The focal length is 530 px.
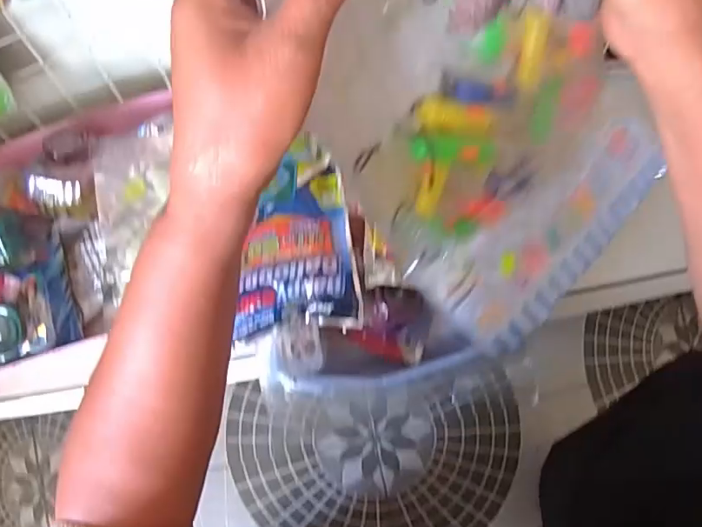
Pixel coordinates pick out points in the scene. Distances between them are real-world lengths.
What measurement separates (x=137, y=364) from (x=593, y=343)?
647mm

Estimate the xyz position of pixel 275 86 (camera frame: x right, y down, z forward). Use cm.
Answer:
(-2.6, -6.1, 17.5)

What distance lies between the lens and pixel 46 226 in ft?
1.776

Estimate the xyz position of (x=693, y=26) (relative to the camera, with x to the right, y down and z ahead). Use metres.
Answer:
(0.118, -0.086, 0.145)

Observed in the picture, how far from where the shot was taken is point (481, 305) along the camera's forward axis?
0.500m

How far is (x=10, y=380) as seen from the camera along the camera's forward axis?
522 mm

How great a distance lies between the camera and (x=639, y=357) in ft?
2.229

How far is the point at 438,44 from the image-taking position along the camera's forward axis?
336 mm

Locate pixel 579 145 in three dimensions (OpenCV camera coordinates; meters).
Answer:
(0.226, -0.122, 0.489)

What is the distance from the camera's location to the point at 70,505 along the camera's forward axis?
0.736 ft

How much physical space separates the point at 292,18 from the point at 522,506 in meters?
0.639

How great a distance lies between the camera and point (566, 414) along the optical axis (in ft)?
2.134

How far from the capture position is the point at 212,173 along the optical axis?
0.613 ft

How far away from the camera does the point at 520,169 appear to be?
43.5 centimetres
